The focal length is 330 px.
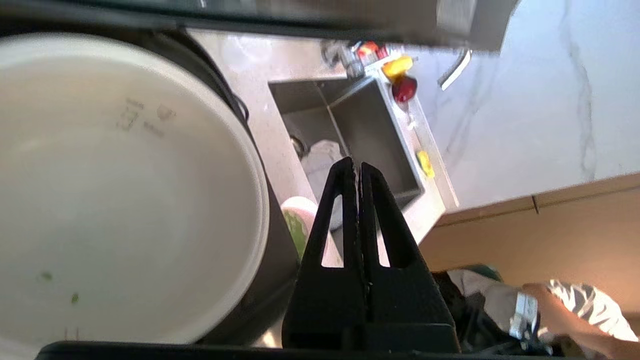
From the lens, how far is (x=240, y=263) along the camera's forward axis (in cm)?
31.4

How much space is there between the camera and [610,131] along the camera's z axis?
0.82 metres

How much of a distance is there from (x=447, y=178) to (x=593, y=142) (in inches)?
15.49

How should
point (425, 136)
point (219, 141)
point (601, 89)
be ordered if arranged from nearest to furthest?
point (219, 141), point (601, 89), point (425, 136)

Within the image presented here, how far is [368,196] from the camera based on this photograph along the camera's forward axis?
107mm

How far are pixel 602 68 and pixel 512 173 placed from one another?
13.20 inches

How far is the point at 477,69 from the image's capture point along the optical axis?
3.145ft

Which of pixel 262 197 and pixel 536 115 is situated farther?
pixel 536 115

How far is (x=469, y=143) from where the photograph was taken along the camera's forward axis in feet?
3.41

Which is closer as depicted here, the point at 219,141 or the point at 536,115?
the point at 219,141

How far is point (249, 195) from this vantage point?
347 mm

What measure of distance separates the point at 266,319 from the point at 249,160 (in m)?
0.16

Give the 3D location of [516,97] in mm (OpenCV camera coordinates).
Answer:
(560, -248, 923)

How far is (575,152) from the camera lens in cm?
88.0

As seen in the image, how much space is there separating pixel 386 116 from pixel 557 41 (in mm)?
476

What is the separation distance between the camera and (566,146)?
88.9cm

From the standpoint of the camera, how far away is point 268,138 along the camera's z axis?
613 millimetres

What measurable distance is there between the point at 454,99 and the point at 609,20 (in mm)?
385

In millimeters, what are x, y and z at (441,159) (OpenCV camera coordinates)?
(409, -84, 1101)

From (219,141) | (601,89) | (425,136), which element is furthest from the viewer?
(425,136)

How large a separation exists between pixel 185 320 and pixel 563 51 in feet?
3.39

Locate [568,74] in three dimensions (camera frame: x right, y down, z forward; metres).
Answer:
(0.645, -0.286, 0.838)

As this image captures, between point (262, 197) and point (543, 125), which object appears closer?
point (262, 197)
